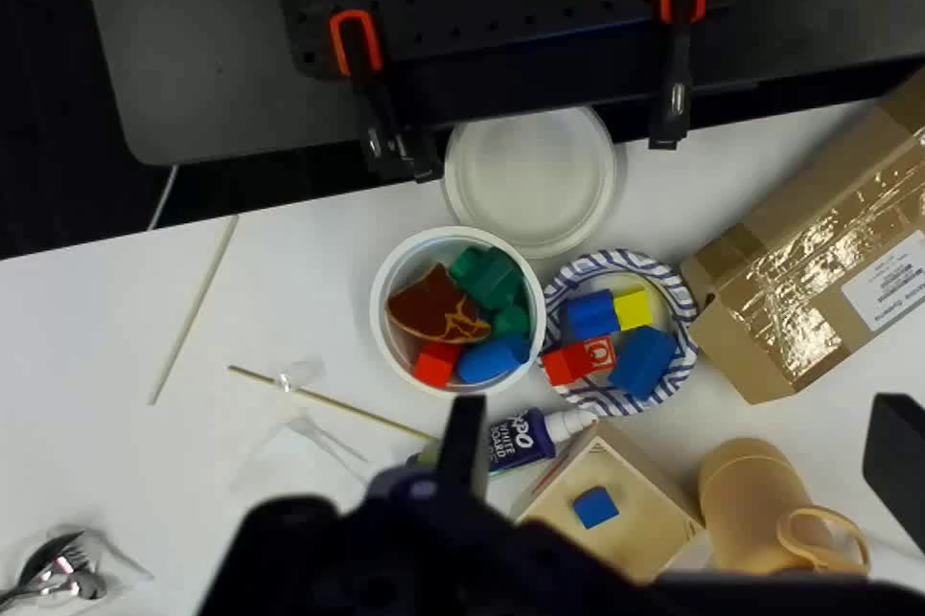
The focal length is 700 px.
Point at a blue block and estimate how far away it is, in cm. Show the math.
Location: (645, 355)
Edge pixels: (627, 392), (657, 330)
Apparent size = sqrt((657 - 627)**2 + (392 - 330)**2) = 69 px
True size ~ 6.1 cm
Distance = focal length * true size / apparent size = 700 * 6.1 / 69 = 61.9 cm
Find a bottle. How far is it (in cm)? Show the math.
Location: (525, 437)
Edge pixels: (532, 408), (547, 459)
Apparent size = sqrt((547 - 532)**2 + (459 - 408)**2) = 53 px
True size ~ 4.8 cm
Distance = focal length * true size / apparent size = 700 * 4.8 / 53 = 63.4 cm
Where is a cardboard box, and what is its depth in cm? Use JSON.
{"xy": [922, 188], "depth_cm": 55.0}
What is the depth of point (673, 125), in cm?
44.7
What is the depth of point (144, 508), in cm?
73.6
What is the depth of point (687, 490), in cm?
67.9
